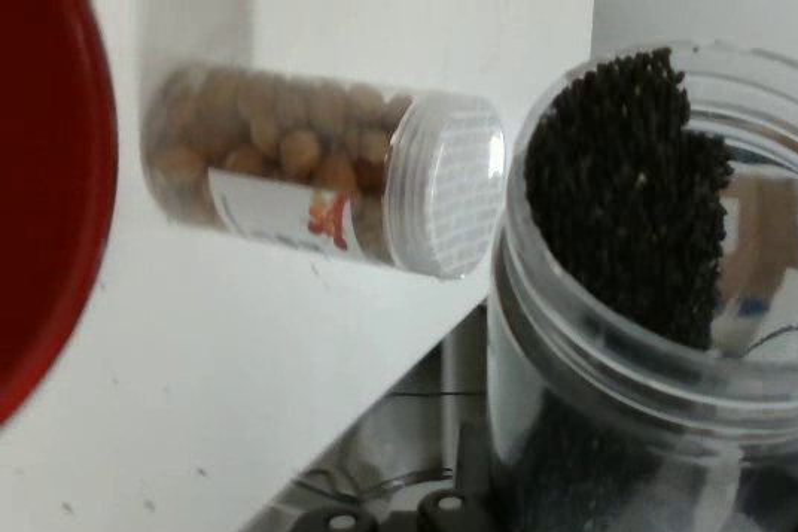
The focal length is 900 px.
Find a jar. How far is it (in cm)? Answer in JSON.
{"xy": [352, 170], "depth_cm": 30.2}
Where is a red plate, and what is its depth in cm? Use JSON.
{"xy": [57, 118], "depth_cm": 24.0}
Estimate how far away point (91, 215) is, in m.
0.247
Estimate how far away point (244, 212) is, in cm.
32.7
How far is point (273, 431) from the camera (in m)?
0.448
